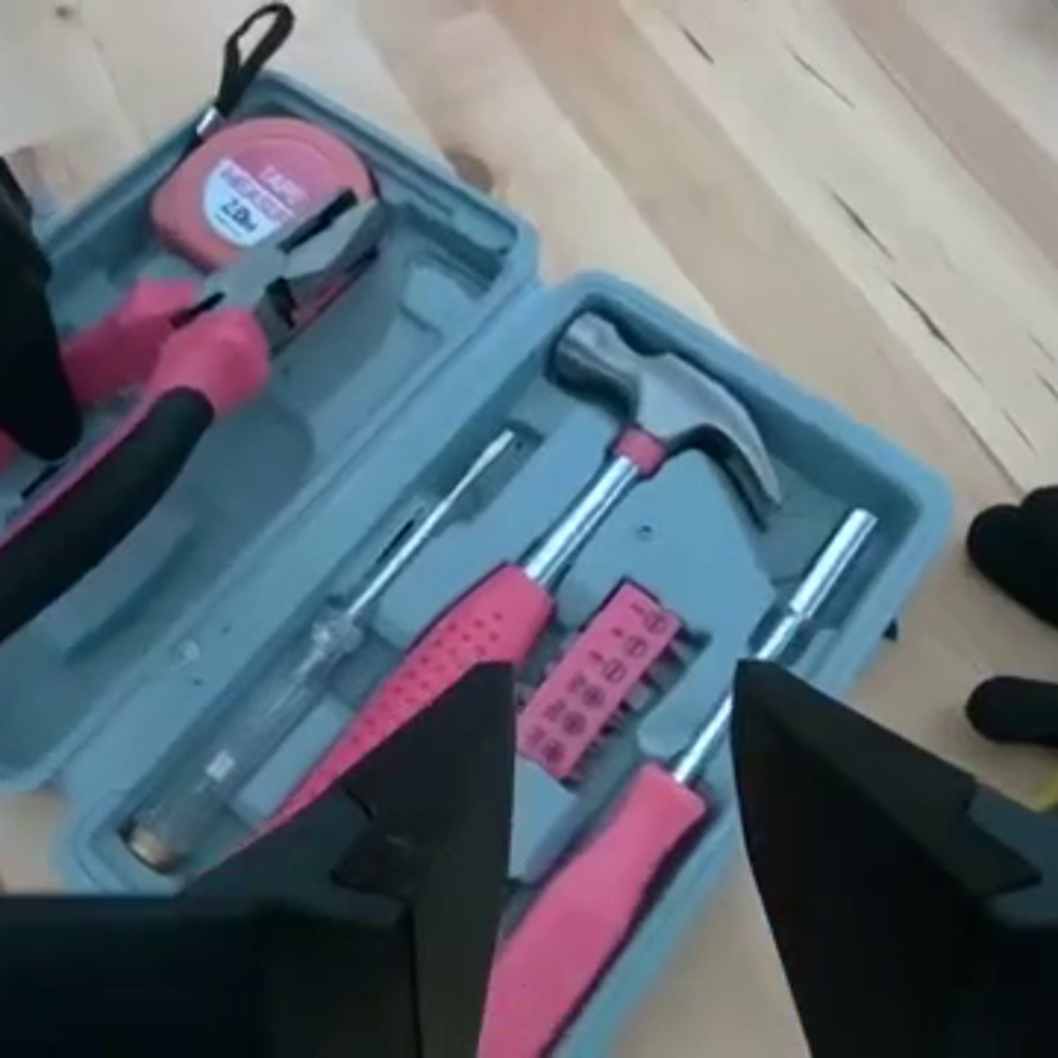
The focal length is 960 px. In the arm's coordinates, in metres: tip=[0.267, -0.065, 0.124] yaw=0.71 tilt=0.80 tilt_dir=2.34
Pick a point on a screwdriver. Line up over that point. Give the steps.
Screwdriver: pixel (568, 936)
Spot straight below the gripper: (603, 836)
Offset right in the image ≈ -0.008 m
Offset up in the image ≈ -0.021 m
Image right, in the arm's axes = (cos(yaw), sin(yaw)) = (cos(0.71), sin(0.71)) = (0.758, 0.652)
Image up, in the arm's axes = (-sin(yaw), cos(yaw)) = (-0.652, 0.758)
Move = offset right * image right + offset up * image up = -0.008 * (0.758, 0.652) + (-0.021) * (-0.652, 0.758) = (0.008, -0.021) m
New position = tip + move = (0.267, -0.065) + (0.008, -0.021) = (0.275, -0.086) m
Distance to move = sqrt(0.008^2 + (-0.021)^2) = 0.022 m
Lined up before moving (within 0.02 m)? 0.022 >= 0.02, so no
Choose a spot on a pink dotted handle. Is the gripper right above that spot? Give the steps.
Pink dotted handle: pixel (489, 627)
Spot straight below the gripper: (603, 836)
Offset right in the image ≈ -0.026 m
Offset up in the image ≈ 0.048 m
Image right, in the arm's axes = (cos(yaw), sin(yaw)) = (cos(0.71), sin(0.71)) = (0.758, 0.652)
Image up, in the arm's axes = (-sin(yaw), cos(yaw)) = (-0.652, 0.758)
Move = offset right * image right + offset up * image up = -0.026 * (0.758, 0.652) + 0.048 * (-0.652, 0.758) = (-0.051, 0.019) m
New position = tip + move = (0.267, -0.065) + (-0.051, 0.019) = (0.216, -0.046) m
Distance to move = sqrt((-0.051)^2 + 0.019^2) = 0.054 m
Lined up (within 0.02 m)? 0.054 >= 0.02, so no
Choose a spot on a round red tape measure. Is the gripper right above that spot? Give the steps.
Round red tape measure: pixel (268, 166)
Spot straight below the gripper: (603, 836)
Offset right in the image ≈ -0.095 m
Offset up in the image ≈ 0.191 m
Image right, in the arm's axes = (cos(yaw), sin(yaw)) = (cos(0.71), sin(0.71)) = (0.758, 0.652)
Image up, in the arm's axes = (-sin(yaw), cos(yaw)) = (-0.652, 0.758)
Move = offset right * image right + offset up * image up = -0.095 * (0.758, 0.652) + 0.191 * (-0.652, 0.758) = (-0.197, 0.083) m
New position = tip + move = (0.267, -0.065) + (-0.197, 0.083) = (0.070, 0.018) m
Distance to move = sqrt((-0.197)^2 + 0.083^2) = 0.214 m
Lined up (within 0.02 m)? 0.214 >= 0.02, so no
